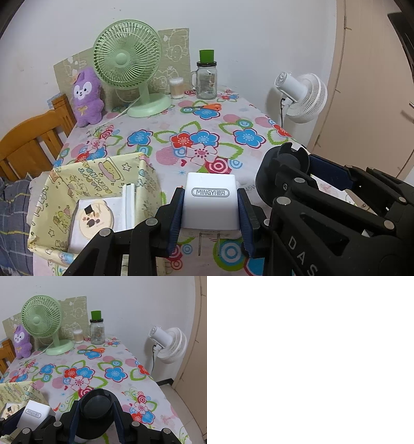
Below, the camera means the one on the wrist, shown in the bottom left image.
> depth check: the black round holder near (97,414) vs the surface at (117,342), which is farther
the surface at (117,342)
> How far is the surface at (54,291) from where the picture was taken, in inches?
19.2 in
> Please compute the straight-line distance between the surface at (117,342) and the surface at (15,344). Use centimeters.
62.6 cm
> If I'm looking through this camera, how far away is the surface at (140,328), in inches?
29.7 in
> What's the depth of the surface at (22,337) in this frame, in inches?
19.3 in
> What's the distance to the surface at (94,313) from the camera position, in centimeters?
51.0 cm
